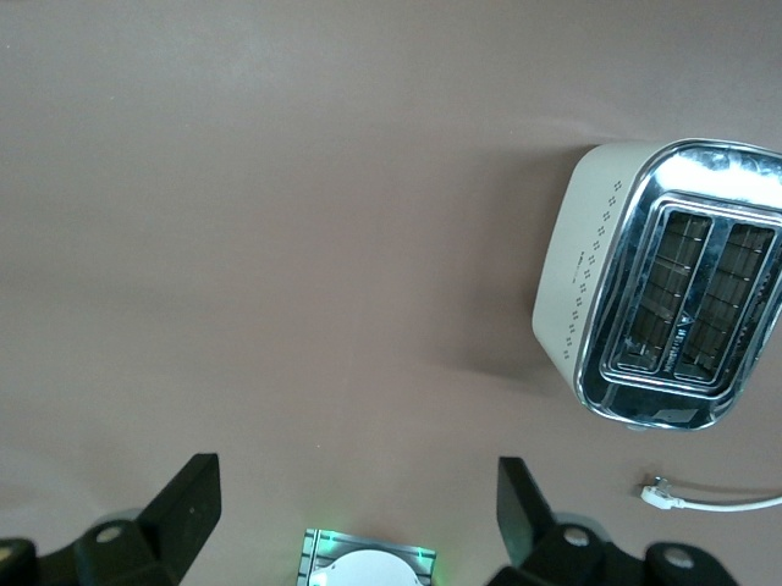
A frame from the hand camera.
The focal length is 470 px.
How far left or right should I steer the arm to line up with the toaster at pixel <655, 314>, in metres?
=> My estimate is 0.245 m right.
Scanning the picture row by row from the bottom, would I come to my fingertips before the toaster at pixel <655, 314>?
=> Yes.
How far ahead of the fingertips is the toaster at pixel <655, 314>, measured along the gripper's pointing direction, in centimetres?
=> 25.5 cm forward.
